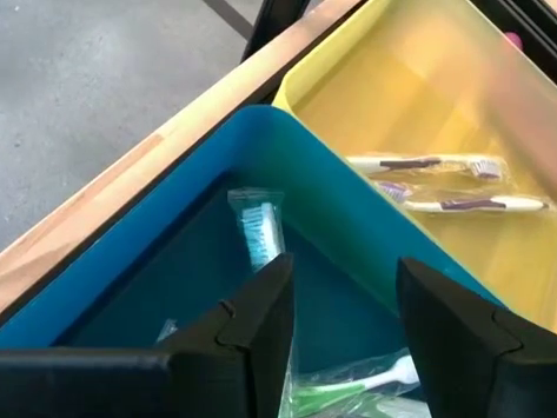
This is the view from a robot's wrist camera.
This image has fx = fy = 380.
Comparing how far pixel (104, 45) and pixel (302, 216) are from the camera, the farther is pixel (104, 45).
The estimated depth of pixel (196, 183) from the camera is nineteen centimetres.
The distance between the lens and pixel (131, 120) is one hundred thirteen centimetres.
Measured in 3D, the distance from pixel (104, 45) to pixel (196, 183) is one hundred twenty-one centimetres.
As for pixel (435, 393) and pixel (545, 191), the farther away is pixel (545, 191).
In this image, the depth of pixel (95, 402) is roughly four centimetres.
